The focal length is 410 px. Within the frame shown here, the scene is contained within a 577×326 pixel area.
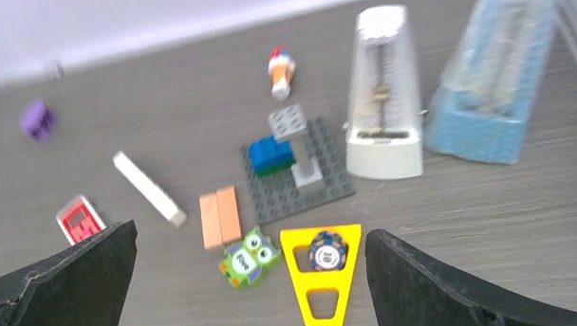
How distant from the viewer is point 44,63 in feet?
2.674

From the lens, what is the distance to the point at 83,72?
77.8 cm

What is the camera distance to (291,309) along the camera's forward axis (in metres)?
0.458

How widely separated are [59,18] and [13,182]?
31.2cm

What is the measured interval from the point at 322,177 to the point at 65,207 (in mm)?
406

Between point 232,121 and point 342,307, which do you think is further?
point 232,121

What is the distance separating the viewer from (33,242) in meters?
0.588

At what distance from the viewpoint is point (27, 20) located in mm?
738

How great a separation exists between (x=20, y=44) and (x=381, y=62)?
73.6cm

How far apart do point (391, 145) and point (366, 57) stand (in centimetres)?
11.3

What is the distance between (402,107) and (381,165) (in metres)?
0.082

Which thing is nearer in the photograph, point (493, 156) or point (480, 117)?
point (480, 117)

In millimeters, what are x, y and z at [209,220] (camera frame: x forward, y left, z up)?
(526, 104, -75)

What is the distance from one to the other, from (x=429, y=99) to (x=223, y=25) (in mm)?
389

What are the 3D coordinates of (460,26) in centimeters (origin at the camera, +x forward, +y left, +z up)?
(62.0, -24.5, 19.5)

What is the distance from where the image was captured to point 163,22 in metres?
0.756

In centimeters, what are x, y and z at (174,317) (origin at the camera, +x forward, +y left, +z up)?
(48.0, 14.0, -19.0)

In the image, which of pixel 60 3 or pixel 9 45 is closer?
pixel 60 3

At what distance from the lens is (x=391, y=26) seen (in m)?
0.380

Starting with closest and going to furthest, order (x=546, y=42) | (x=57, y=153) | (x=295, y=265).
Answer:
(x=546, y=42) → (x=295, y=265) → (x=57, y=153)

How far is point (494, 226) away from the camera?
462mm

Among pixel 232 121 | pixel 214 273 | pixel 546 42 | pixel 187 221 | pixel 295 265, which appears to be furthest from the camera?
pixel 232 121

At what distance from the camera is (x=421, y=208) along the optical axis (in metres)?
0.489
